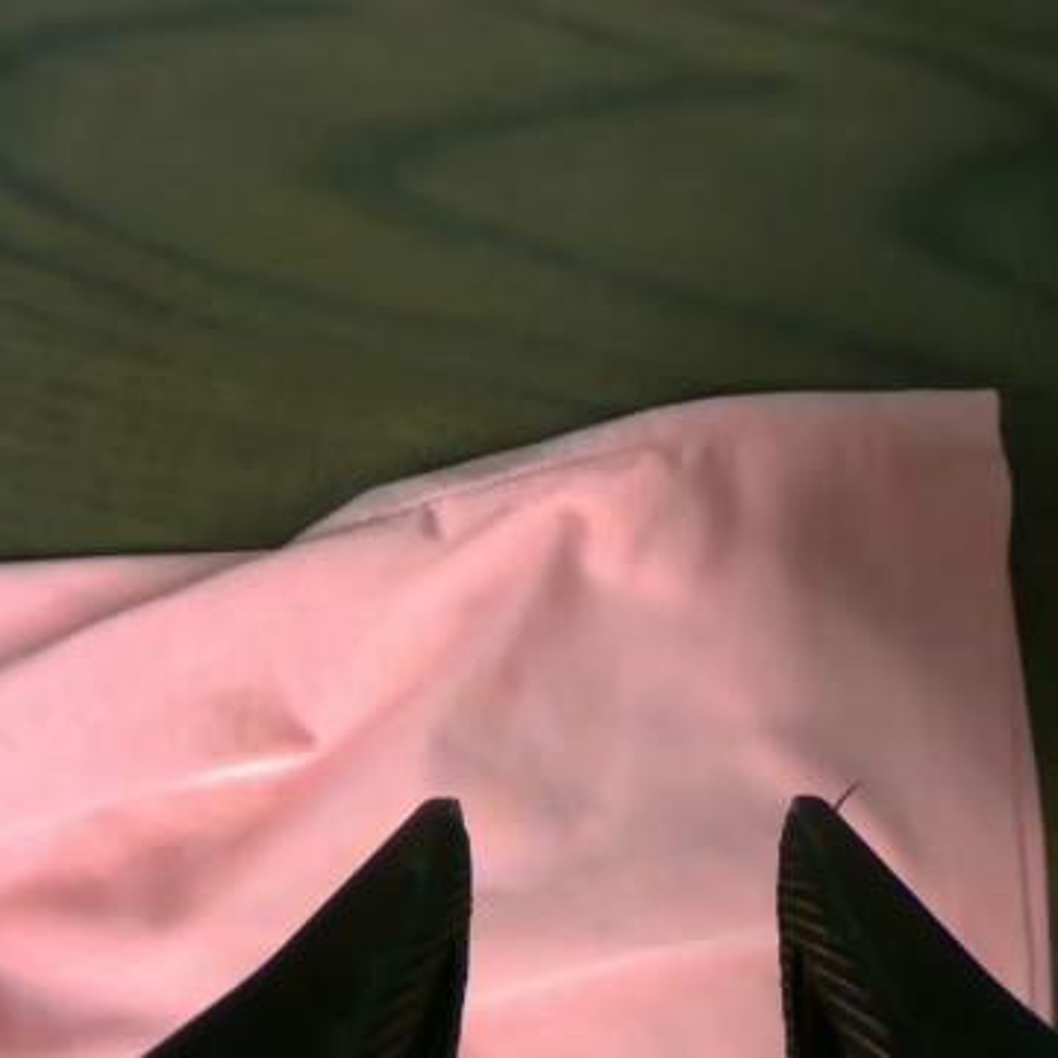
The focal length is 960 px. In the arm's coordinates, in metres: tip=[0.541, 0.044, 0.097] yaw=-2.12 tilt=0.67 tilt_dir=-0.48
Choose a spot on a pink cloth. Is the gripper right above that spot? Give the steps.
Pink cloth: pixel (57, 765)
Where the gripper would land: (654, 817)
Gap right in the image ≈ -0.119 m
Gap up in the image ≈ 0.009 m
Image right, in the arm's axes = (cos(yaw), sin(yaw)) = (cos(-2.12), sin(-2.12)) = (-0.522, -0.853)
Image up, in the arm's axes = (-sin(yaw), cos(yaw)) = (0.853, -0.522)
Move = gap right · image right + gap up · image up = -0.119 · (-0.522, -0.853) + 0.009 · (0.853, -0.522) = (0.070, 0.097) m
New position = tip + move = (0.541, 0.044) + (0.070, 0.097) = (0.611, 0.141) m
Length of the move = √(0.070² + 0.097²) = 0.120 m
Lined up (within 0.02 m)? 0.120 ≥ 0.02, so no
